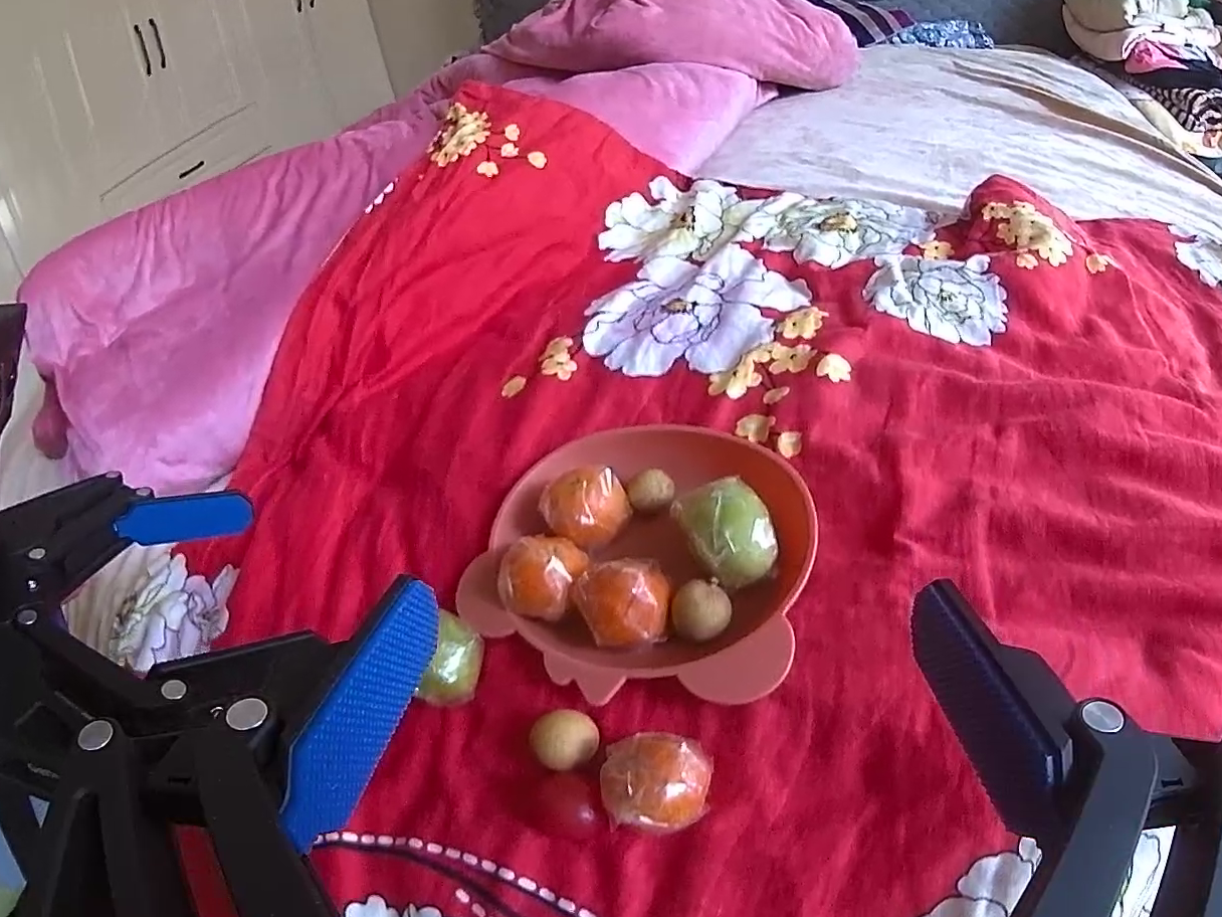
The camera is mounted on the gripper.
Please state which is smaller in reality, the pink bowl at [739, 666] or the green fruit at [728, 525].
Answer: green fruit
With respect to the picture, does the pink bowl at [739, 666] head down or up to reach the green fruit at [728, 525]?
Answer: up
